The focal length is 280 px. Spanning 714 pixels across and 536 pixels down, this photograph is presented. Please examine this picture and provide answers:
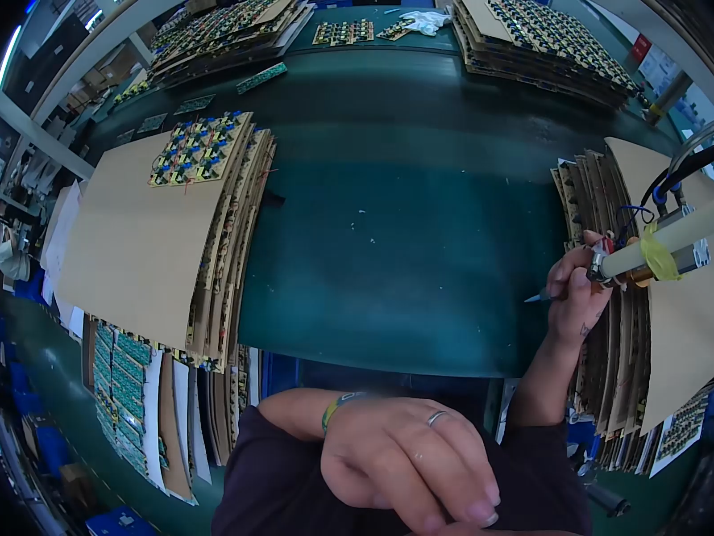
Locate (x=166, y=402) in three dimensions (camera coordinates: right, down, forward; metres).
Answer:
(-0.468, 0.329, 0.490)

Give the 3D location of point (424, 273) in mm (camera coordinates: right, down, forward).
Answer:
(101, 9, 405)

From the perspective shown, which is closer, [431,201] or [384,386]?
[431,201]

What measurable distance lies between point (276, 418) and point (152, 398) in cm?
46.0

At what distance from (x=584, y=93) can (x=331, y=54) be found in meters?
0.698

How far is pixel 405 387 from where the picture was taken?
0.476m

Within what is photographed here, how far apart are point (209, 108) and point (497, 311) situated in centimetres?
80.8

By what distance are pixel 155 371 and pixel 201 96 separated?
0.741 m

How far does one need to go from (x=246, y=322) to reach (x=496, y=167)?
51.6 cm

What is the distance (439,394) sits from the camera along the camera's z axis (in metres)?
0.455

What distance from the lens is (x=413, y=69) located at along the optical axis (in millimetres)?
527

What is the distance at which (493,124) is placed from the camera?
1.518ft

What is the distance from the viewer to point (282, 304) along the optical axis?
1.403 ft

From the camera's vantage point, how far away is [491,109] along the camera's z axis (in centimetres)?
47.6

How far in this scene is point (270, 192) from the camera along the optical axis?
47.0 cm

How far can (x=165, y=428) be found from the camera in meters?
0.480

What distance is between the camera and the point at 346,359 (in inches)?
15.63

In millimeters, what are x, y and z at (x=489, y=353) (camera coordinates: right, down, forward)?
(197, 129, 364)

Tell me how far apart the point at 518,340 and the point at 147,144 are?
132.3 cm
